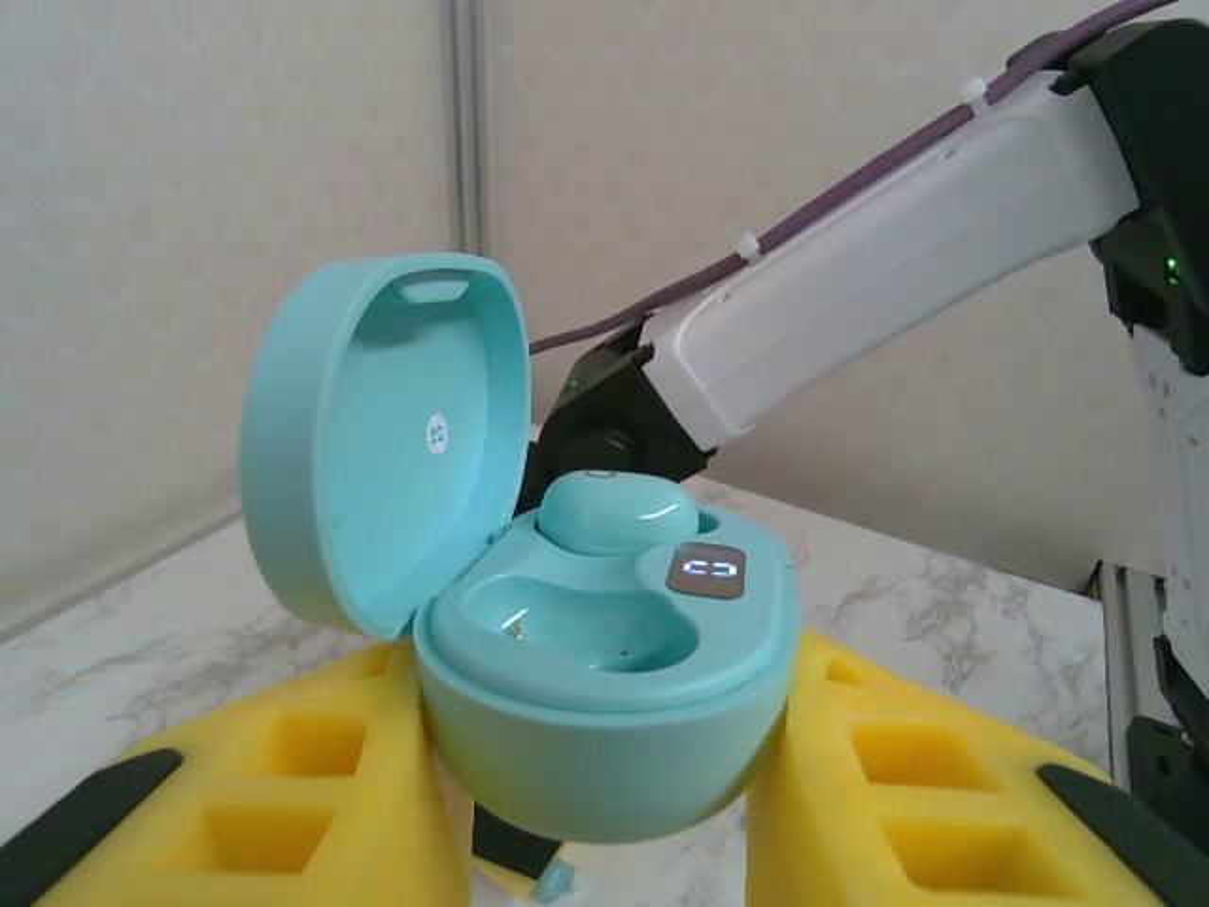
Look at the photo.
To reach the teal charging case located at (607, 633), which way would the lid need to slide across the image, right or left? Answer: right
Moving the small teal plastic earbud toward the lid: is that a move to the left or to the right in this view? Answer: left
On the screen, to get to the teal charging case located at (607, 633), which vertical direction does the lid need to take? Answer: down
